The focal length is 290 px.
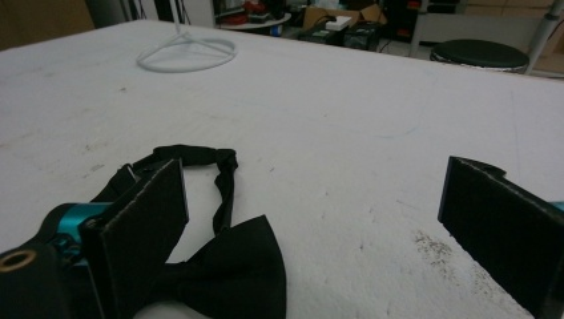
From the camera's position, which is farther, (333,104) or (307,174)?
(333,104)

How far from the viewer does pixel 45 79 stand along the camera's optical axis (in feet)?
1.154

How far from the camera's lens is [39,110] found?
0.934 feet

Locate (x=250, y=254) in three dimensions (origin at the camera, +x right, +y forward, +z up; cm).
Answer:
(-1.4, 12.9, -4.2)

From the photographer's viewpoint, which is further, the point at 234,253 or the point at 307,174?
the point at 307,174

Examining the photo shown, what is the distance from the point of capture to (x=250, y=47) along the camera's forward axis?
1.417 feet

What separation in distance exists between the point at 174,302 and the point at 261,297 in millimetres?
40

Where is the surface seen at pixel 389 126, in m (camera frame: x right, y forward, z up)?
(0.091, 0.244, 0.027)

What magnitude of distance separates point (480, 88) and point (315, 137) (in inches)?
7.92

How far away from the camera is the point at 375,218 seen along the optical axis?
0.166 m

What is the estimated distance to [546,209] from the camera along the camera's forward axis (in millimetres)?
62

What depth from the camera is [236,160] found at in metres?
0.204

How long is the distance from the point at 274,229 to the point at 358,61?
286mm

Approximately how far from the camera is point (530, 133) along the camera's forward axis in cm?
23.2

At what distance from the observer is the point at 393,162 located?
0.206 m

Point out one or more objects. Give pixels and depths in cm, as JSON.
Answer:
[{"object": "bow", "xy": [226, 275], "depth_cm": 12.5}, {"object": "looped strap", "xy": [192, 160], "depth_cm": 20.2}]

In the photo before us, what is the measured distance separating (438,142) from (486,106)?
8.9 cm

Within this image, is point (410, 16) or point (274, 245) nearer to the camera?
point (274, 245)
